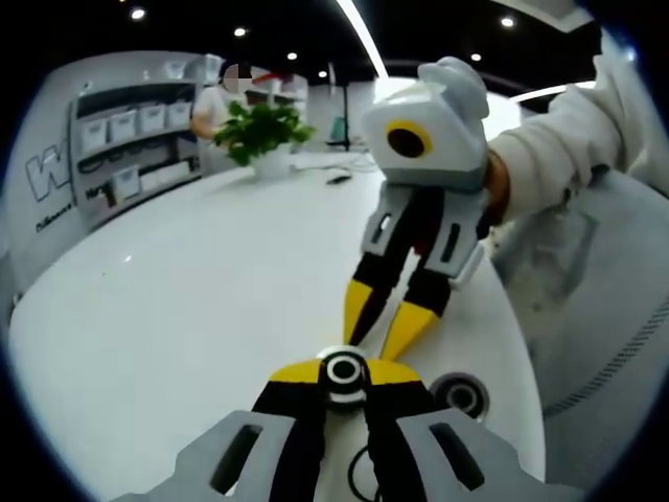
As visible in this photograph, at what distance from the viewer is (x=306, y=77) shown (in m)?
3.832

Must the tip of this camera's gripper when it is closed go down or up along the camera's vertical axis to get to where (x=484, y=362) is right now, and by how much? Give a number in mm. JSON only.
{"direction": "down", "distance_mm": 21}

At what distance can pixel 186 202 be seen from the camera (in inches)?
22.58

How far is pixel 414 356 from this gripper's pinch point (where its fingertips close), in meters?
0.059

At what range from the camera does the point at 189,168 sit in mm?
2046

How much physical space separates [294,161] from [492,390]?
4.253 ft

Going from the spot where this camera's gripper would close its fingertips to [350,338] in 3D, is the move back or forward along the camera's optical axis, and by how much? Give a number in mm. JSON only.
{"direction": "forward", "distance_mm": 24}

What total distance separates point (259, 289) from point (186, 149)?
9.339ft

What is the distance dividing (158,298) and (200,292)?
60mm

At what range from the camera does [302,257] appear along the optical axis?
26.5cm

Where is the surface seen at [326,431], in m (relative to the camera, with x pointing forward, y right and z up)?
(0.098, -0.008, -0.099)

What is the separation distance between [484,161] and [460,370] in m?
0.142

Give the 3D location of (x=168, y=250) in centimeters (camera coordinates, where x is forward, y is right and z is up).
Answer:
(29.1, -28.8, 1.1)

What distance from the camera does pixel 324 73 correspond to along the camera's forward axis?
387.0 cm

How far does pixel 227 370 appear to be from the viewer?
130mm

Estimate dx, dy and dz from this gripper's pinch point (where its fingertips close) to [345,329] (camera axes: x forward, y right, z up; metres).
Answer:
(0.028, 0.000, 0.010)

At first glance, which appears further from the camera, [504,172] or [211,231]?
[211,231]

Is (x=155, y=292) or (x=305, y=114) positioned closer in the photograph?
(x=155, y=292)

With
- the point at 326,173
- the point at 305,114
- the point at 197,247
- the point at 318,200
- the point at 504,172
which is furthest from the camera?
the point at 305,114

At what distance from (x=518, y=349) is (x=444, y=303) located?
0.350 feet

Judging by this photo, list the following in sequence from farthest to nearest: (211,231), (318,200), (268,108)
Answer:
(268,108)
(318,200)
(211,231)

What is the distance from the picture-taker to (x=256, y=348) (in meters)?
0.150

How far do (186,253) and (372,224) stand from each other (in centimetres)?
28.3

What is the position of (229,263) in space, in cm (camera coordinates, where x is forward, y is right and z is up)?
(25.6, -14.1, -0.7)

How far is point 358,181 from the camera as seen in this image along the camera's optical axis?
0.649 metres

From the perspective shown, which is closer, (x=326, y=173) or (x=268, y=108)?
(x=268, y=108)

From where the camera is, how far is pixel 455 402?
91mm
